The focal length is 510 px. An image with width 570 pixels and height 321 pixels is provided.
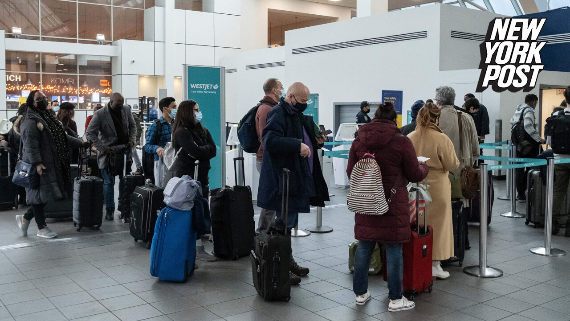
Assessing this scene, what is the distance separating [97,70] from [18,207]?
1663 cm

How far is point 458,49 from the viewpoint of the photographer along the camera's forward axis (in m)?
12.6

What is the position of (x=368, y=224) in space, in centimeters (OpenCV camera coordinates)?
(57, 44, 355)

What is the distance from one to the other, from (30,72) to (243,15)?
9.42m

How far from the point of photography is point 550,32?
1330cm

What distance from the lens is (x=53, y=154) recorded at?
560 centimetres

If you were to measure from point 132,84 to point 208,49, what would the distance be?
3667 mm

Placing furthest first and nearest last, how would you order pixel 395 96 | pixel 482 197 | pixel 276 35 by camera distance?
pixel 276 35 → pixel 395 96 → pixel 482 197

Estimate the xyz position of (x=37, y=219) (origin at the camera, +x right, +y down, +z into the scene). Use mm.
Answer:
(-2743, 654, 5707)

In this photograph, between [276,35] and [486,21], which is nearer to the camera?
[486,21]

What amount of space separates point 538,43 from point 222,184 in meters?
10.5

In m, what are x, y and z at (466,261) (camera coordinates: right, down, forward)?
(1.75, 0.97, 4.95)

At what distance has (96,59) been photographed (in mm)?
22859

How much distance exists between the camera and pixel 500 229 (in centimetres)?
633

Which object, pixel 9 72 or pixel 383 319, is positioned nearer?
pixel 383 319

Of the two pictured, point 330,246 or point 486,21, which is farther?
point 486,21

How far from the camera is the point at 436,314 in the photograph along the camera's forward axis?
11.7 ft

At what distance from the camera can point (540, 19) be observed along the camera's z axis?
1347cm

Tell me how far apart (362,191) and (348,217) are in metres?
3.66

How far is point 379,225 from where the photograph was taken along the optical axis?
11.5 feet

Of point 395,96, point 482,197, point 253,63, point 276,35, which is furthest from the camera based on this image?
point 276,35

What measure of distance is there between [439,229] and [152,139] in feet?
11.0

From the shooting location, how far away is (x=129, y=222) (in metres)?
5.59
